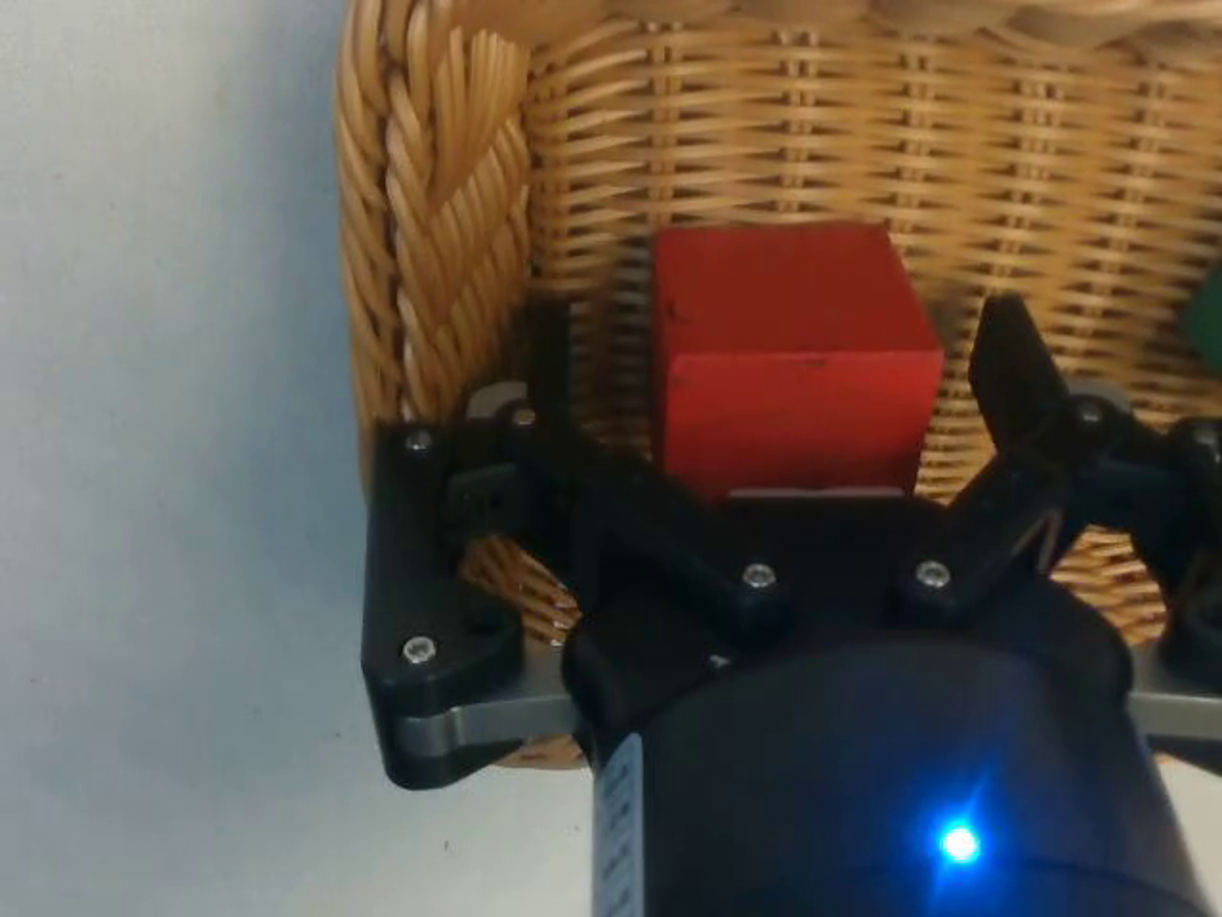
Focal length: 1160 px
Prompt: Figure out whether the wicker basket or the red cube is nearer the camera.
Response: the red cube

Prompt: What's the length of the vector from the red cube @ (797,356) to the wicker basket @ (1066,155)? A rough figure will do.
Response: 86 millimetres

